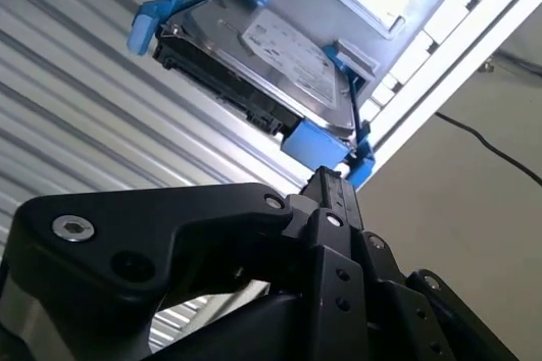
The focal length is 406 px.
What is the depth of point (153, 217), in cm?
8.3
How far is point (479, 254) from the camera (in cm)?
145.7
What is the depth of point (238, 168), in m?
0.369
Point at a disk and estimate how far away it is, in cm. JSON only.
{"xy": [289, 61], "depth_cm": 21.6}
